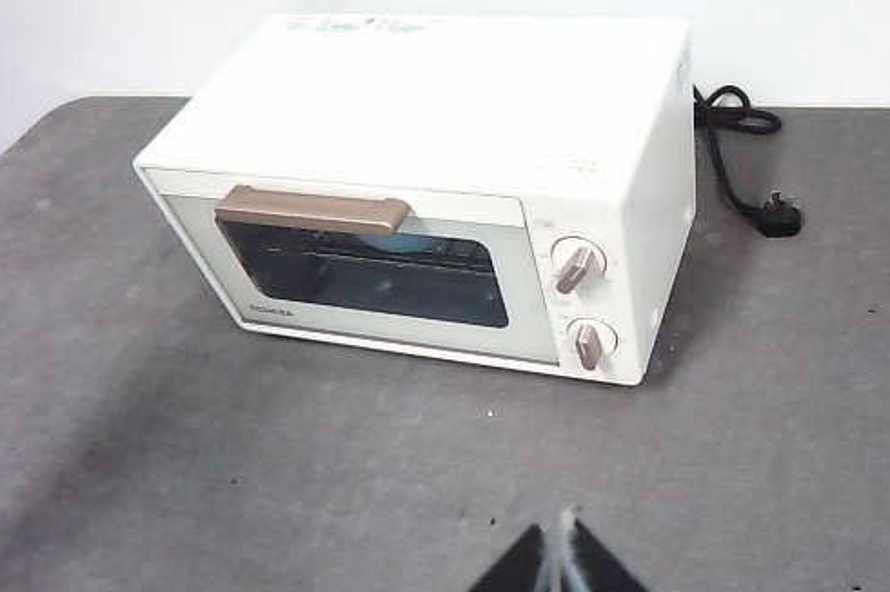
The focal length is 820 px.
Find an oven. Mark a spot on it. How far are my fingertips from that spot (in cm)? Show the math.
Where the fingertips would meet: pixel (562, 542), depth ≈ 13.4 cm
Oven: pixel (431, 187), depth ≈ 51.3 cm
Forward = object depth - fingertip depth = 51.3 - 13.4 = 37.9 cm
Right of the fingertips ≈ -8.2 cm
Down from the fingertips ≈ -14.9 cm
Total distance = sqrt(forward^2 + right^2 + down^2) = sqrt(37.9^2 + (-8.2)^2 + (-14.9)^2) = 41.5 cm
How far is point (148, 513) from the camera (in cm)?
63.3
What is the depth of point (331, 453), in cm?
64.6
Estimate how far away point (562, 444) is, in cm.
62.2
